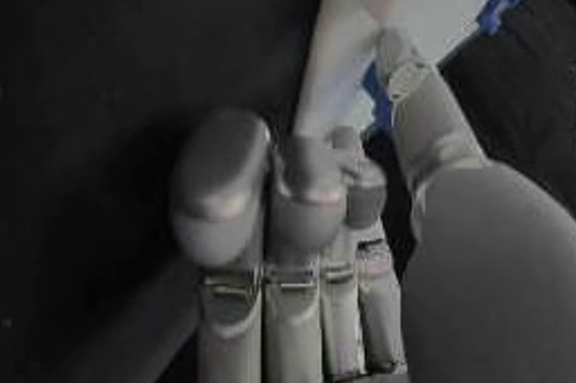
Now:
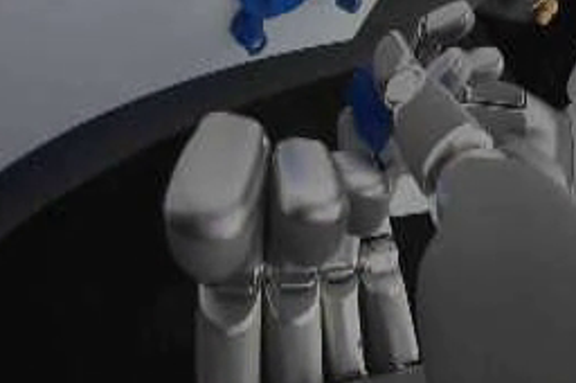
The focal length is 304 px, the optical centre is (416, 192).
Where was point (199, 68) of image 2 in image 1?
[451, 47]
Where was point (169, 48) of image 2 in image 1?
[452, 37]
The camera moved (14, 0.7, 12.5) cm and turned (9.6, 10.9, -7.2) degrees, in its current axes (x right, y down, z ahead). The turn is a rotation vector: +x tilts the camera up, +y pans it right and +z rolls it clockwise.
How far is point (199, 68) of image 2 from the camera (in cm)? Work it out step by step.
In image 1: (451, 47)
Lens distortion: too large to triangulate
Depth by eye ≈ 17.2 cm
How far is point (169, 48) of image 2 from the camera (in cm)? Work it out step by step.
In image 1: (452, 37)
Lens distortion: too large to triangulate
Depth by eye ≈ 13.8 cm
